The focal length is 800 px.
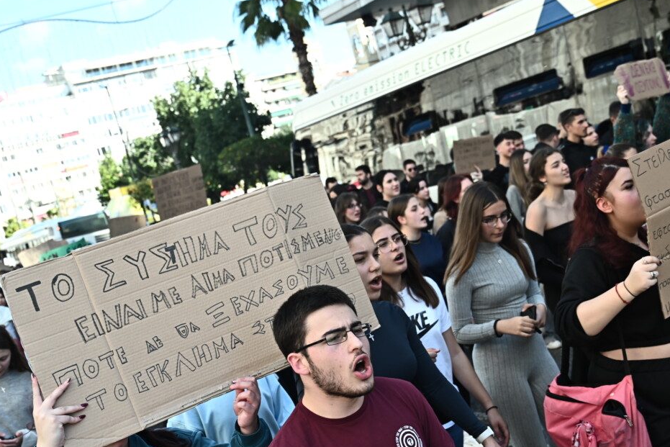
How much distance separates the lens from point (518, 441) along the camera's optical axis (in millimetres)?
3983

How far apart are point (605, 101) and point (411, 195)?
6.68 m

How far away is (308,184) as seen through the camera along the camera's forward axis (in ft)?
10.3

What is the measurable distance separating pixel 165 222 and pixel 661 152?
1.82 m

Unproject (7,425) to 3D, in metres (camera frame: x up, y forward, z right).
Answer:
(-1.18, 4.71, -1.91)

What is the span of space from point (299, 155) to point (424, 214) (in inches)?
535

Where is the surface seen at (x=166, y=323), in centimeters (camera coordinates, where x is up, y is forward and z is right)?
(-34, 274, -57)

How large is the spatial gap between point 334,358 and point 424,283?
5.65ft

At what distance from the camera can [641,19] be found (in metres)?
10.5

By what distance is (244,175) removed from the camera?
39.0 meters

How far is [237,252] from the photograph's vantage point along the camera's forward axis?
290 centimetres

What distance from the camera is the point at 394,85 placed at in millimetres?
15295

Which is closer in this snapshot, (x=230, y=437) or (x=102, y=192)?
(x=230, y=437)

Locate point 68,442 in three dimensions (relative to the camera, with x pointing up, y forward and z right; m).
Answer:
(-0.67, 2.45, -0.81)

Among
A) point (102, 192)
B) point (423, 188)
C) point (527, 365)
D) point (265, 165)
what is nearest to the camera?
point (527, 365)

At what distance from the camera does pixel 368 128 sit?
16.3m

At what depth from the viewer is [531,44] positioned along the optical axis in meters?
12.2

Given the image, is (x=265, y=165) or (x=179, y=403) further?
(x=265, y=165)

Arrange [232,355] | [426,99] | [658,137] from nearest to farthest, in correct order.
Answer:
[232,355]
[658,137]
[426,99]

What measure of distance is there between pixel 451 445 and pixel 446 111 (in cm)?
1208

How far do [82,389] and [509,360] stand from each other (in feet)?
7.52

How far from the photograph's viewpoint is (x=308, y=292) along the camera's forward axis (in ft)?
8.20
